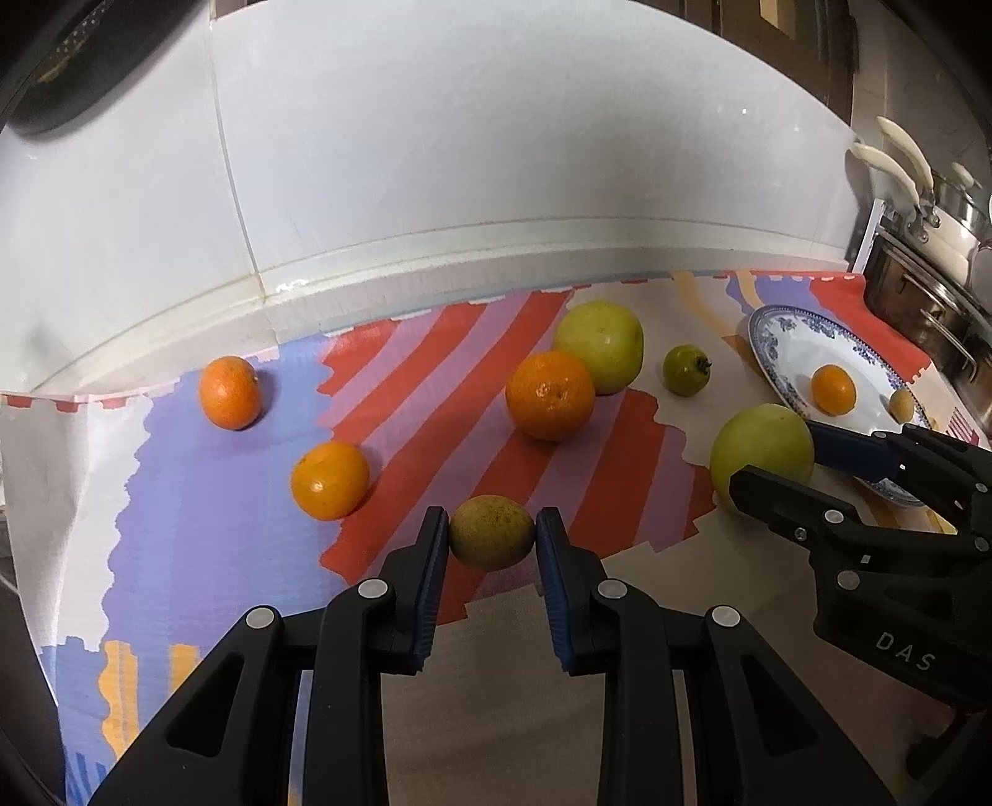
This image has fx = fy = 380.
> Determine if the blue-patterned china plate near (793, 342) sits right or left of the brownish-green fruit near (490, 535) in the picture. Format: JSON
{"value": "right"}
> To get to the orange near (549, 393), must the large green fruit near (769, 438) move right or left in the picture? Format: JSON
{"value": "left"}
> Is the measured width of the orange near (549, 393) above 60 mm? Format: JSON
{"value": false}
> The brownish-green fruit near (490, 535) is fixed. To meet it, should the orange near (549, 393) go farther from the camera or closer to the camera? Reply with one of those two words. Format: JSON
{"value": "closer"}
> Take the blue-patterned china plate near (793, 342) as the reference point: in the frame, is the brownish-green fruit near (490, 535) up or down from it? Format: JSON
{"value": "down"}
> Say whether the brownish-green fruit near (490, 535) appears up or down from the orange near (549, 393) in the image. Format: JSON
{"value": "down"}
